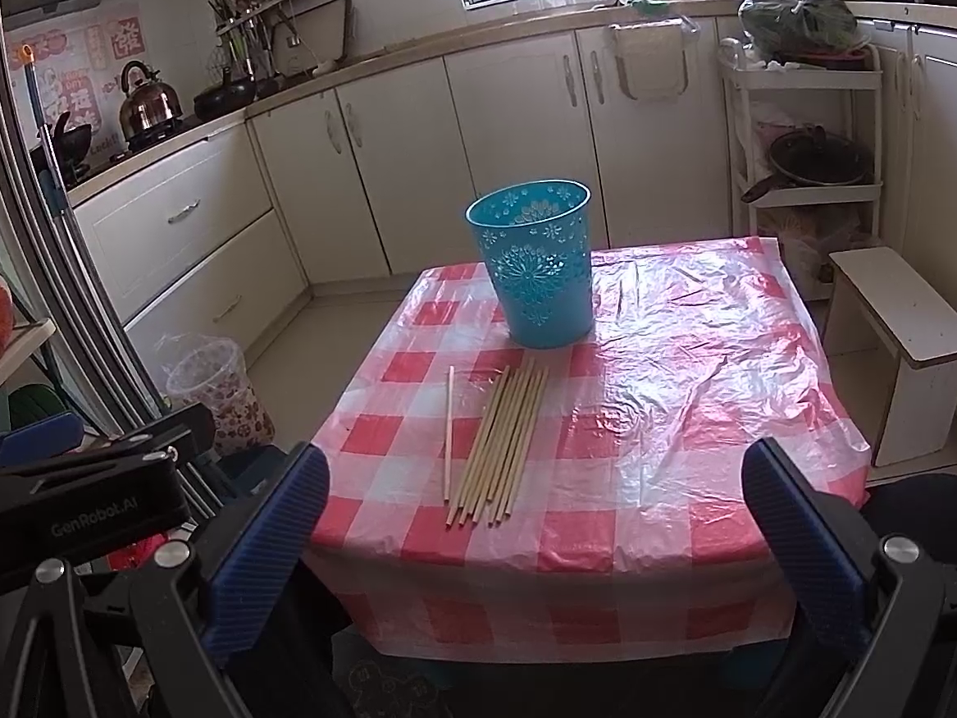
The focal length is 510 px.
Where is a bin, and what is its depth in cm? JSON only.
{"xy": [535, 274], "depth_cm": 51.1}
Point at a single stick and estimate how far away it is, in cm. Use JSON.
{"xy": [448, 430], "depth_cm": 47.4}
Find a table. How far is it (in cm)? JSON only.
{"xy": [699, 381], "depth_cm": 46.8}
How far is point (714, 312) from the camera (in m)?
0.56
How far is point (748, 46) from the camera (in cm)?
94.2
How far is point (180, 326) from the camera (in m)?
1.15
